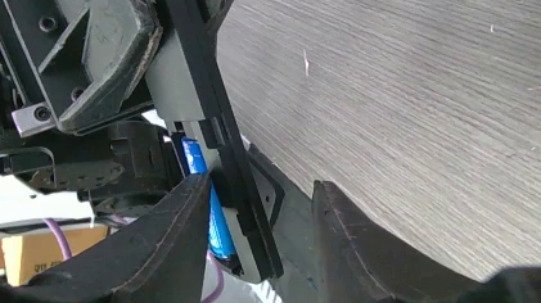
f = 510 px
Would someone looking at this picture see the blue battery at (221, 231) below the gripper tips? Yes
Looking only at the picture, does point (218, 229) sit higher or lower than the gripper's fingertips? Lower
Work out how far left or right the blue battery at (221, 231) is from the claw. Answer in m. Left 0.012 m
